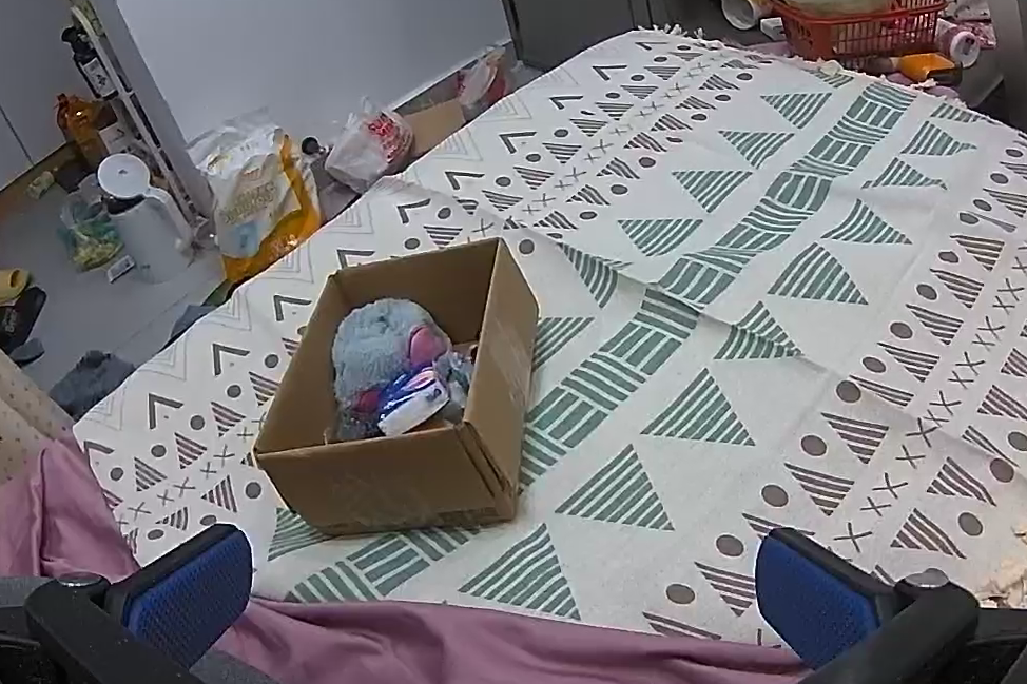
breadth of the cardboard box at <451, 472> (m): 0.18
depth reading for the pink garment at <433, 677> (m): 0.43
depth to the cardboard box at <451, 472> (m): 0.46
